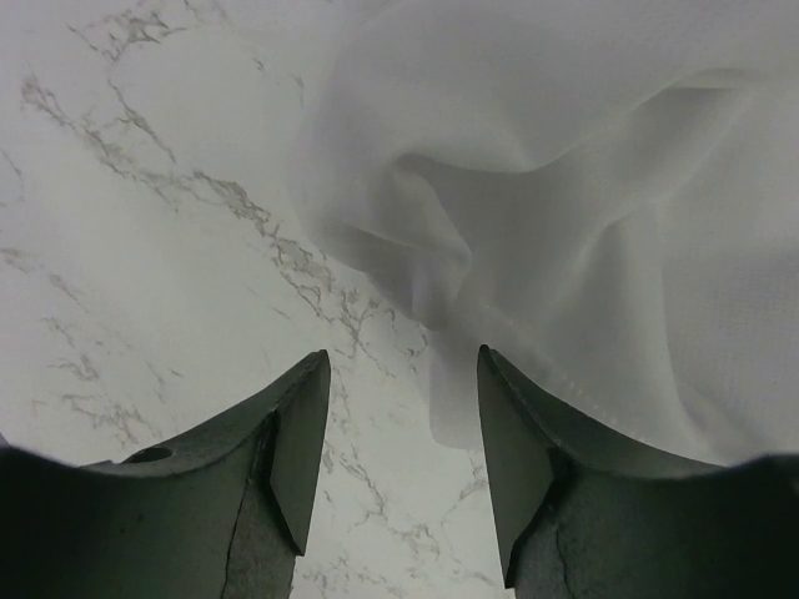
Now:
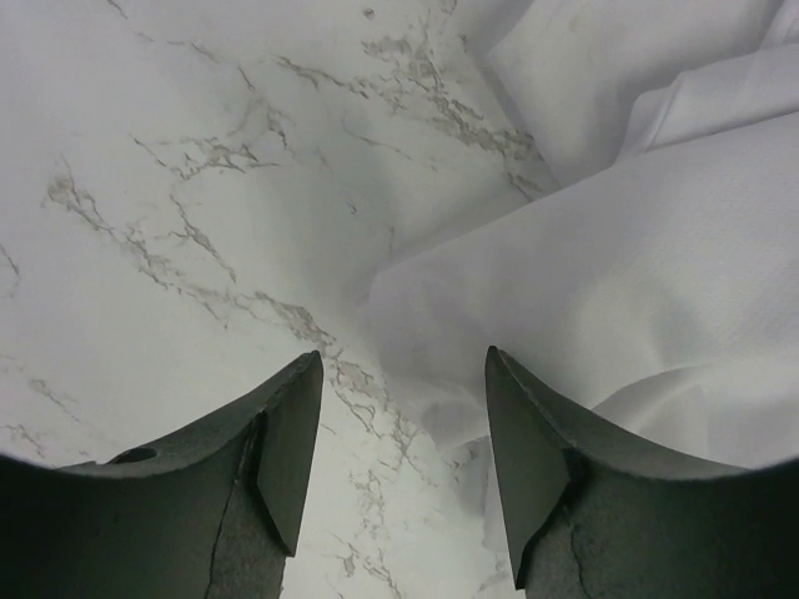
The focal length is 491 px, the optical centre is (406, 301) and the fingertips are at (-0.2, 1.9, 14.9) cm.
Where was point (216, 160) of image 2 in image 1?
[134, 34]
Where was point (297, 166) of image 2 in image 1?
[201, 26]
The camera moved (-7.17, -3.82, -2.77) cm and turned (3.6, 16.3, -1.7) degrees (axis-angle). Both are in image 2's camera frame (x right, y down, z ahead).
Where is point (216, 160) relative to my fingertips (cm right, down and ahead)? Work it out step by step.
Match in image 1: (134, 34)
Lens distortion: small
With the camera's turn undone = (134, 34) rotated by (-3.6, -16.3, 1.7) degrees = (-63, 5)
Disparity in x = -63 − 216 = -279 px
Pixels from centre = -63 − 406 = -469 px
Depth = (focal length × move right − pixels from centre × move ahead) ÷ disparity = (491 × (-7.17) − (-469) × (-2.77)) ÷ (-279) = (-3520.47 − 1299.13) ÷ (-279) = -4819.6 ÷ (-279) = 17.3 cm
Right of the camera = (x − centre x) × depth ÷ focal length = (216 − 406) × 17.3 ÷ 491 = -6.7 cm
Down from the camera = (y − centre y) × depth ÷ focal length = (160 − 301) × 17.3 ÷ 491 = -5.0 cm
From the fingertips = (right, down, depth) − fingertips = (-6.7, -5.0, 17.3) − (-0.2, 1.9, 14.9) = (-6.5, -6.9, 2.4) cm
Between the fingers? no
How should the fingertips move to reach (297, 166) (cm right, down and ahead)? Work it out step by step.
Match in image 1: (201, 26)
Lens distortion: small
With the camera's turn undone = (201, 26) rotated by (-3.6, -16.3, 1.7) degrees = (31, 12)
Disparity in x = 31 − 297 = -266 px
Pixels from centre = 31 − 406 = -375 px
Depth = (focal length × move right − pixels from centre × move ahead) ÷ disparity = (491 × (-7.17) − (-375) × (-2.77)) ÷ (-266) = (-3520.47 − 1038.75) ÷ (-266) = -4559.22 ÷ (-266) = 17.1 cm
Right of the camera = (x − centre x) × depth ÷ focal length = (297 − 406) × 17.1 ÷ 491 = -3.8 cm
Down from the camera = (y − centre y) × depth ÷ focal length = (166 − 301) × 17.1 ÷ 491 = -4.7 cm
From the fingertips = (right, down, depth) − fingertips = (-3.8, -4.7, 17.1) − (-0.2, 1.9, 14.9) = (-3.6, -6.6, 2.2) cm
Between the fingers? no
